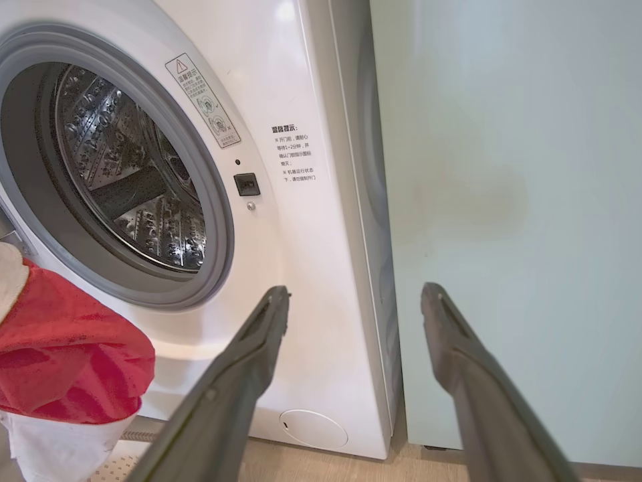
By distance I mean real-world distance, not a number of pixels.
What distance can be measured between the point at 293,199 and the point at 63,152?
1.330 ft

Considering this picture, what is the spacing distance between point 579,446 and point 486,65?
46.5cm

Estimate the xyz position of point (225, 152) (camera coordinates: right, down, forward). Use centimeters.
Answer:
(-9.0, -8.3, 31.6)

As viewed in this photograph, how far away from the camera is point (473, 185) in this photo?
250mm

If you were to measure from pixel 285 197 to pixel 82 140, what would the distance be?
1.591 feet

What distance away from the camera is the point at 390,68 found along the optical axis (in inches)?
8.91

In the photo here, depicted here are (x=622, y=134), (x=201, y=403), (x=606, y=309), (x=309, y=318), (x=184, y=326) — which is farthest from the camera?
(x=184, y=326)

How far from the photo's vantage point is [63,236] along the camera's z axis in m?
0.482

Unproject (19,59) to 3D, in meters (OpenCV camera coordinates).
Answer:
(-0.297, -0.179, 0.331)

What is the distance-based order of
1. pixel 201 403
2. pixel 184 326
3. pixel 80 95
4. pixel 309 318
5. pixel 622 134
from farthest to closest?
pixel 80 95 > pixel 184 326 > pixel 309 318 > pixel 622 134 > pixel 201 403

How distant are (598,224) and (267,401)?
1.549ft

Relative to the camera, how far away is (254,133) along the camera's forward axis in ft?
0.903

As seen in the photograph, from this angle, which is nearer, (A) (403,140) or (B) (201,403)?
(B) (201,403)

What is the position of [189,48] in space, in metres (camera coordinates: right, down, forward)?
(-0.106, -0.155, 0.270)

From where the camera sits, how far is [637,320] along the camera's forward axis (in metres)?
0.268

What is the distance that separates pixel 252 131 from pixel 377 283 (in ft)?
0.618

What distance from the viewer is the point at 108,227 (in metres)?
0.547

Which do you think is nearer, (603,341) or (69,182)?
(603,341)

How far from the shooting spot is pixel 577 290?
0.884 ft

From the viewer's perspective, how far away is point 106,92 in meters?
0.604

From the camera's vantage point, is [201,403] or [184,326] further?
[184,326]

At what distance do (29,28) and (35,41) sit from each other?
1.1 centimetres

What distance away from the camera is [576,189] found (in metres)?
0.229
